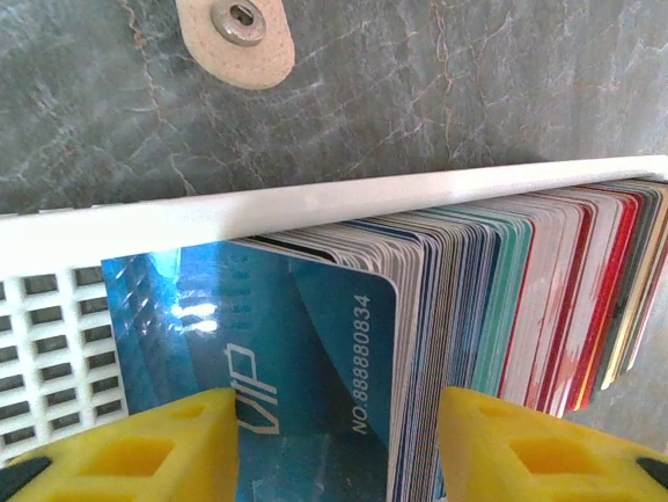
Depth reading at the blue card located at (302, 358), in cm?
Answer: 8.3 cm
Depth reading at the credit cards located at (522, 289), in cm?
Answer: 11.7 cm
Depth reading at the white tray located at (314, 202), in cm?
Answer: 8.4 cm
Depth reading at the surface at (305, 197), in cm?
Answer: 8.2 cm
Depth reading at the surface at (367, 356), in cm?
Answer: 7.8 cm
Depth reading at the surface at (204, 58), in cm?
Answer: 10.0 cm
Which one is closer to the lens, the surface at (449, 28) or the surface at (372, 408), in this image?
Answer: the surface at (372, 408)
